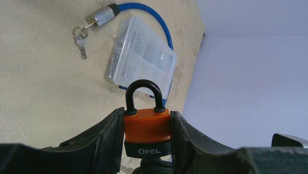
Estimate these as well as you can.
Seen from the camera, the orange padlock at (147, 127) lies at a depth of 13.5 cm.
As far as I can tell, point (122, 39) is 29.1 cm from the camera.
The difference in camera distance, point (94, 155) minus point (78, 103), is -19.8 cm.
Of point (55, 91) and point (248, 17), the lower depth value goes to point (55, 91).
